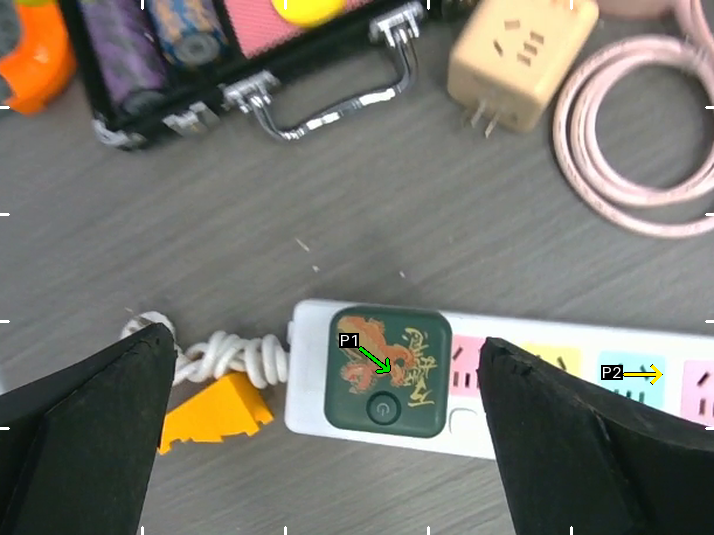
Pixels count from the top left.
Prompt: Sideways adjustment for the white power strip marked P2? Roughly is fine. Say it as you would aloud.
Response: right one hundred seventy-three millimetres

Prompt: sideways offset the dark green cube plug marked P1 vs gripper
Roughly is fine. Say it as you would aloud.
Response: right twenty-six millimetres

